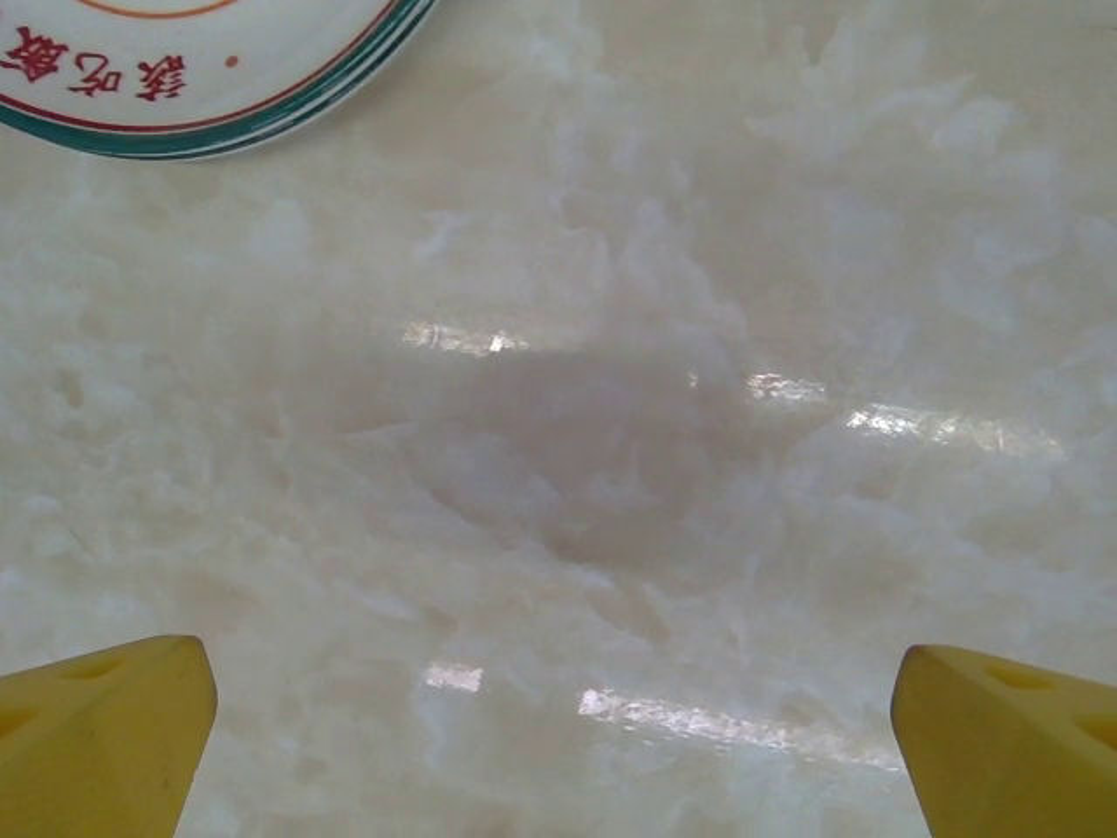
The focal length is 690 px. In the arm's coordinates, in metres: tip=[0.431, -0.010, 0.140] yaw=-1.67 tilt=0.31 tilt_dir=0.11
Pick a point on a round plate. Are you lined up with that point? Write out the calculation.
Round plate: pixel (175, 70)
Spot straight below the gripper: (577, 474)
Error right in the image ≈ -0.115 m
Error up in the image ≈ 0.117 m
Image right, in the arm's axes = (cos(yaw), sin(yaw)) = (cos(-1.67), sin(-1.67)) = (-0.099, -0.995)
Image up, in the arm's axes = (-sin(yaw), cos(yaw)) = (0.995, -0.099)
Move = error right × image right + error up × image up = -0.115 × (-0.099, -0.995) + 0.117 × (0.995, -0.099) = (0.128, 0.103) m
New position = tip + move = (0.431, -0.010) + (0.128, 0.103) = (0.559, 0.093) m
Distance to move = √(0.128² + 0.103²) = 0.164 m
Lined up (within 0.02 m)? 0.164 ≥ 0.02, so no
